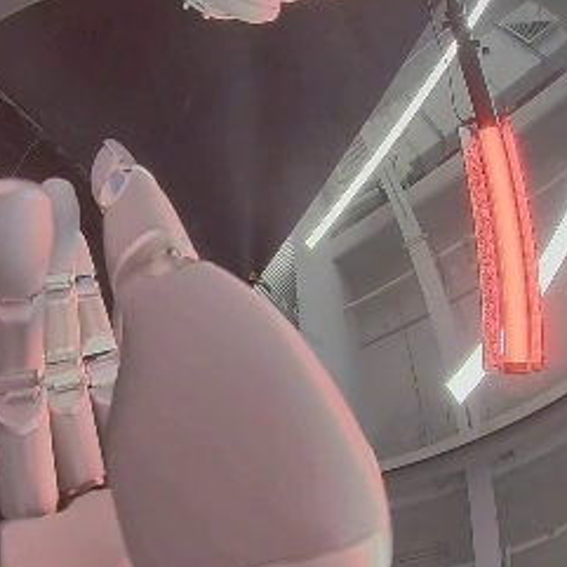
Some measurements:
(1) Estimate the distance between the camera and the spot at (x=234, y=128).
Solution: 115.3 centimeters.
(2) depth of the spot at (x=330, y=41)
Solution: 114.5 centimeters.
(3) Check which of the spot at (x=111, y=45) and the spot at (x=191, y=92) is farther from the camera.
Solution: The spot at (x=191, y=92).
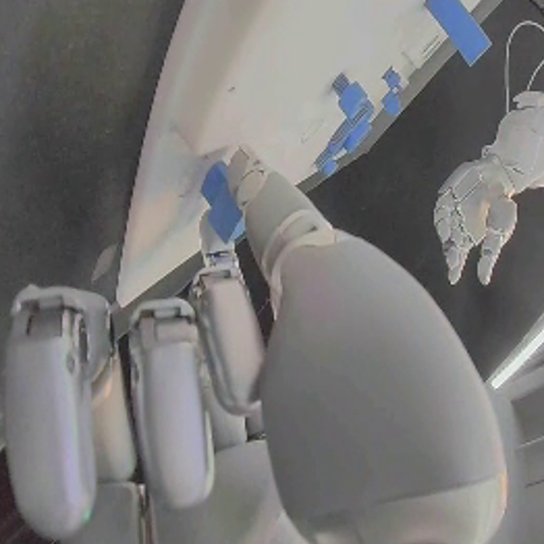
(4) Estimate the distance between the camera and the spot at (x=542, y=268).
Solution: 93.0 centimeters.
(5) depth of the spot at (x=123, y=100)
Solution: 6.4 centimeters.
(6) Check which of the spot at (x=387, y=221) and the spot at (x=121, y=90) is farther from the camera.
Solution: The spot at (x=387, y=221).
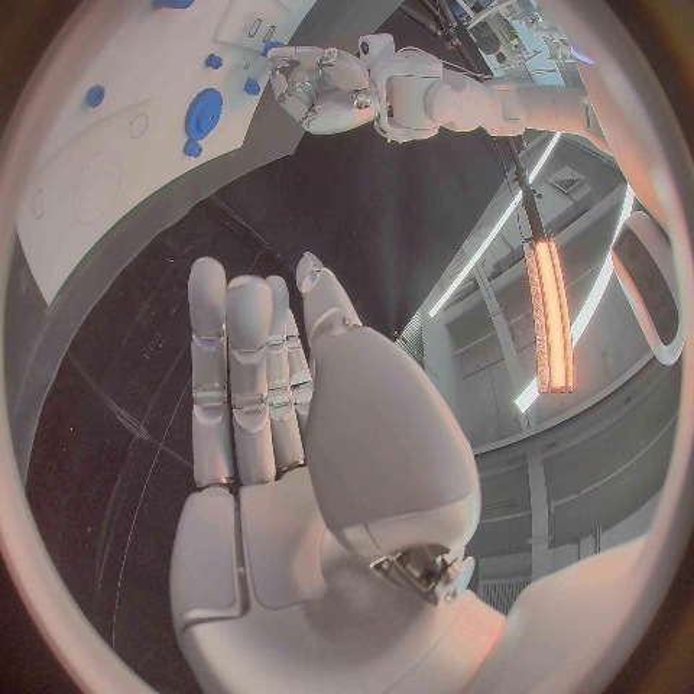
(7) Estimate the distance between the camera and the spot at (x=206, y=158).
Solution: 22.6 centimeters.
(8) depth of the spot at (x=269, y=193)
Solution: 87.2 centimeters.
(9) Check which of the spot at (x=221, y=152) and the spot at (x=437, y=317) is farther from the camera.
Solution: The spot at (x=437, y=317).
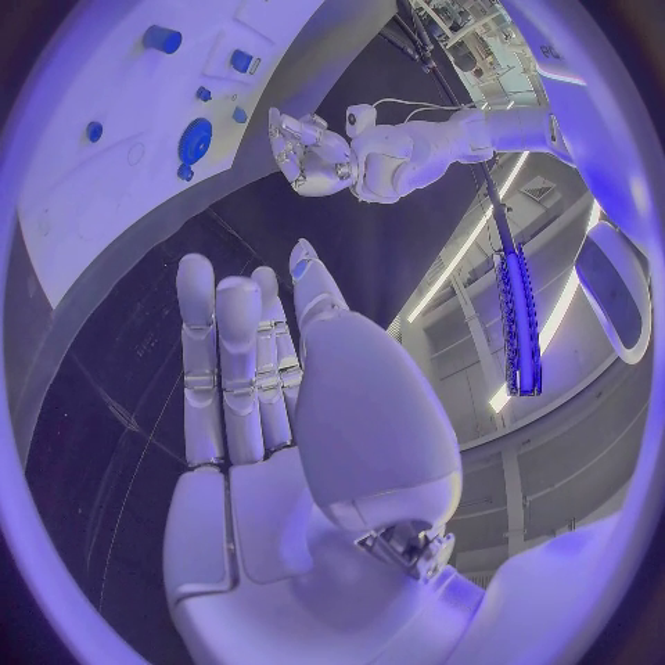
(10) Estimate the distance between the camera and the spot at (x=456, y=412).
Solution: 213.9 centimeters.
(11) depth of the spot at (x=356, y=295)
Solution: 132.1 centimeters.
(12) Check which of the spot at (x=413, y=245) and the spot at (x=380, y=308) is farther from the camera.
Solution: The spot at (x=380, y=308).
